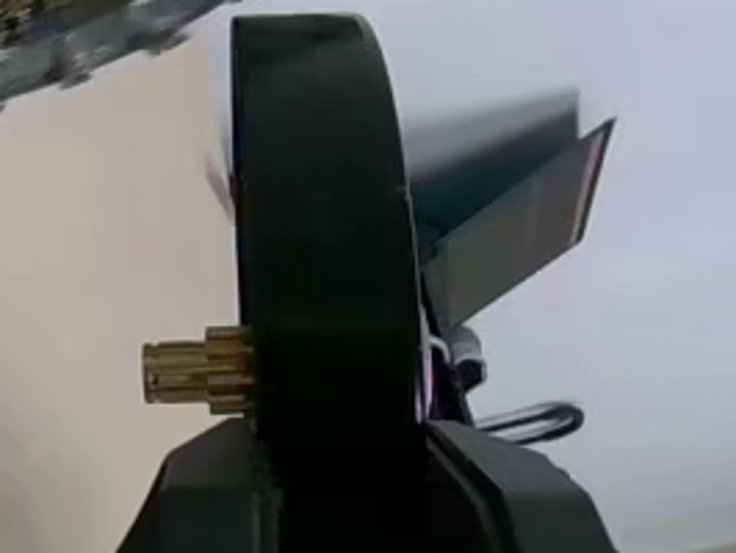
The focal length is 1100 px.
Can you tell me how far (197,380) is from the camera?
0.328 feet

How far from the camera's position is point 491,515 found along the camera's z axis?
0.078 m

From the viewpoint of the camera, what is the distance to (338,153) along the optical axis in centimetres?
10.7

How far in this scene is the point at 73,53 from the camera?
18.3 centimetres

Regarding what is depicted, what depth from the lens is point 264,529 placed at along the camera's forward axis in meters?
0.075

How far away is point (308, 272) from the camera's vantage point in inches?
3.85

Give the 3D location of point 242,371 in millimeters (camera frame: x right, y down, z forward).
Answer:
(-12, 9, 98)

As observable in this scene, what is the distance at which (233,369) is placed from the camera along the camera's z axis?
98 millimetres

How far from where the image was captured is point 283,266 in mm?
98

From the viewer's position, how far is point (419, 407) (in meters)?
0.096
